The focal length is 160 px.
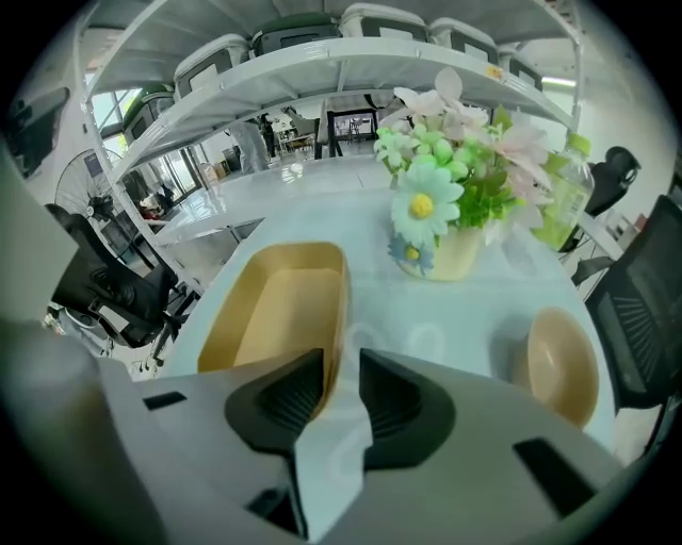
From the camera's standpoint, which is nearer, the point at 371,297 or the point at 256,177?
the point at 371,297

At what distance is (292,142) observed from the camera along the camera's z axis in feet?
12.059

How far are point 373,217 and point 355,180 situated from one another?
265 millimetres

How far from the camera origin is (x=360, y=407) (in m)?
0.109

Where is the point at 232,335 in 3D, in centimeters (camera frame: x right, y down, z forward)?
(-10.8, 6.7, 13.9)

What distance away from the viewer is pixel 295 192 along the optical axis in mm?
470

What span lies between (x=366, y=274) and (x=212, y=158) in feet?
19.257

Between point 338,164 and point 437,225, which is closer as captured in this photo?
point 437,225

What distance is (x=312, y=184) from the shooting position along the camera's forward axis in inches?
19.78

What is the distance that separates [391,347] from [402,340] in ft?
0.043

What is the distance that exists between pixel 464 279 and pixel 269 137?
15.625 ft

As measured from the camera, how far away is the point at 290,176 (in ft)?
2.110

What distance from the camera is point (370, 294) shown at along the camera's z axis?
0.183 m

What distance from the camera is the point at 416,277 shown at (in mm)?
190

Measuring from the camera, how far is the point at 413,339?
141 mm

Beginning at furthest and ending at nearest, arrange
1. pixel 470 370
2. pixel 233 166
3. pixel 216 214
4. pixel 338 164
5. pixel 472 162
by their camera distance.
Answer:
pixel 233 166, pixel 338 164, pixel 216 214, pixel 470 370, pixel 472 162

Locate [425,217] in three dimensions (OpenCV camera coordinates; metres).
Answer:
(0.058, -0.036, 0.099)

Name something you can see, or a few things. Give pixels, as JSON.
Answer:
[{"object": "standing fan", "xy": [77, 186]}]
